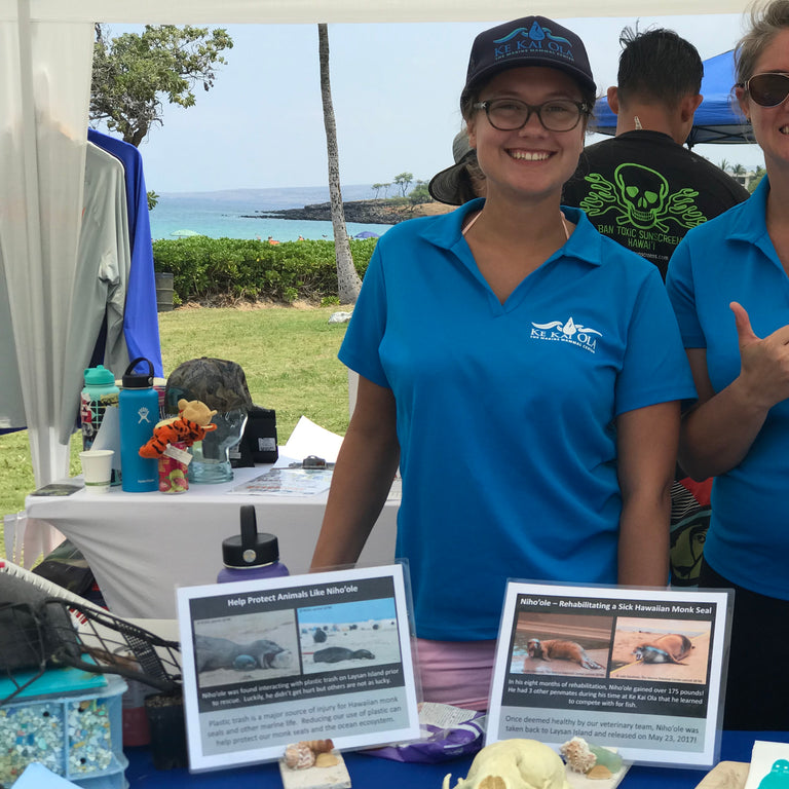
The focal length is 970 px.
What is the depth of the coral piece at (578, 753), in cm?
111.6
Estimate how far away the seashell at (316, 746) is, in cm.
117.6
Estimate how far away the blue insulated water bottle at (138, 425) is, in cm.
275.6
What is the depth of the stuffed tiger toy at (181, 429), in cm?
271.9
